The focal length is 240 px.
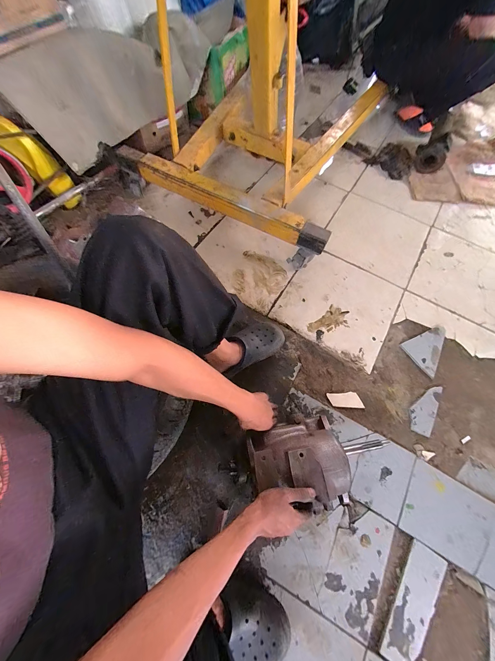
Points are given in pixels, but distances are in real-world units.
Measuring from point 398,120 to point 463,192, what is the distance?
1.985 feet

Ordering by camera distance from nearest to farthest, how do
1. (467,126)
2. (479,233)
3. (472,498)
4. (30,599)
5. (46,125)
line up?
(30,599), (472,498), (46,125), (479,233), (467,126)

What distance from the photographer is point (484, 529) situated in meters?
0.629

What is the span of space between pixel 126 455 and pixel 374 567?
0.672m

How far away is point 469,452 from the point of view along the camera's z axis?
27.88 inches

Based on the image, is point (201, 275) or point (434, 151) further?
point (434, 151)

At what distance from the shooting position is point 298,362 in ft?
2.558

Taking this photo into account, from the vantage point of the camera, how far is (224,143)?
3.680ft

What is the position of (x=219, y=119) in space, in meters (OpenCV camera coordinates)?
(-0.128, -0.954, 1.064)

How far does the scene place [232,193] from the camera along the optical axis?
91.2 cm

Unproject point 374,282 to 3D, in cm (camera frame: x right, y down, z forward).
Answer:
(50.1, -18.8, 92.5)

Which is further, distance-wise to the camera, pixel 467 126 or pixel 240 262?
pixel 467 126

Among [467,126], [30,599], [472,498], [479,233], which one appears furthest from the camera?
[467,126]

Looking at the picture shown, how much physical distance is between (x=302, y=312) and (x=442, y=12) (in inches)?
61.34

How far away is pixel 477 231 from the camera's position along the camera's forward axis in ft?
3.468

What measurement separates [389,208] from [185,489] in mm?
1385

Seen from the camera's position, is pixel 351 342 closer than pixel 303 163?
Yes

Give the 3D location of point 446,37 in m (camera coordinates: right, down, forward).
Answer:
(0.937, -1.379, 1.110)

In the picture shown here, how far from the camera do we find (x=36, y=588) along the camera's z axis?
25.5cm

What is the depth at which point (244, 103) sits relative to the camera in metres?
1.083

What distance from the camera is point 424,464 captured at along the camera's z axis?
682 mm

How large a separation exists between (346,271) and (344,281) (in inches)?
1.83

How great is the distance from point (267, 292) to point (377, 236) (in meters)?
0.558
